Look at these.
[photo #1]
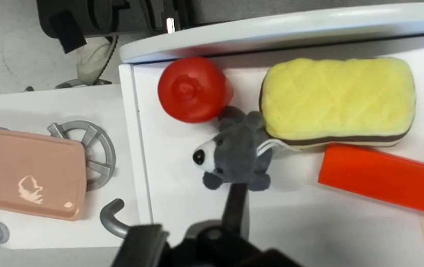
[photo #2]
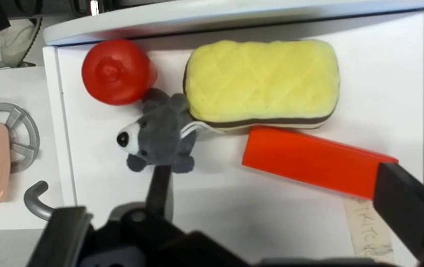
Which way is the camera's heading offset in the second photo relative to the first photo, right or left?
right
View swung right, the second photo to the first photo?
no
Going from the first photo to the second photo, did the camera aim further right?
yes
